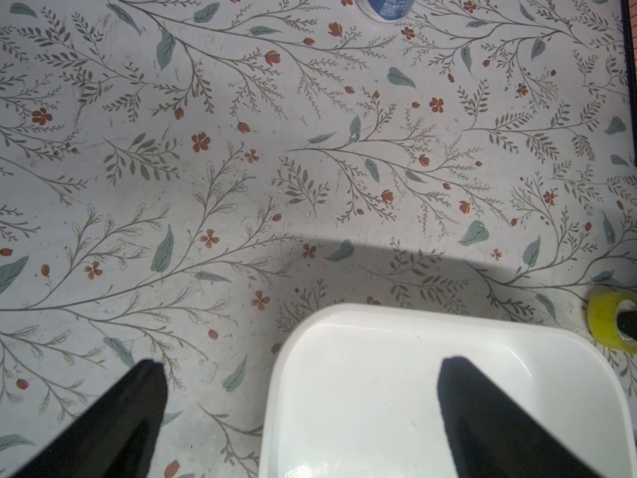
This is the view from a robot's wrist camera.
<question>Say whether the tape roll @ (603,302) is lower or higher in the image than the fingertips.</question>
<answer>higher</answer>
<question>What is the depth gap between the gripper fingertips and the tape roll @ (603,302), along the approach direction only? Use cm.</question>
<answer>15.5 cm</answer>
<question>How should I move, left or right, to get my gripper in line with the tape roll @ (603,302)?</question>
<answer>right</answer>
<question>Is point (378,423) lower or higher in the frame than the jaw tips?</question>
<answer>lower</answer>
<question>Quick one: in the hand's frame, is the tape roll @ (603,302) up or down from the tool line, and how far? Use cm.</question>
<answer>12.7 cm down</answer>
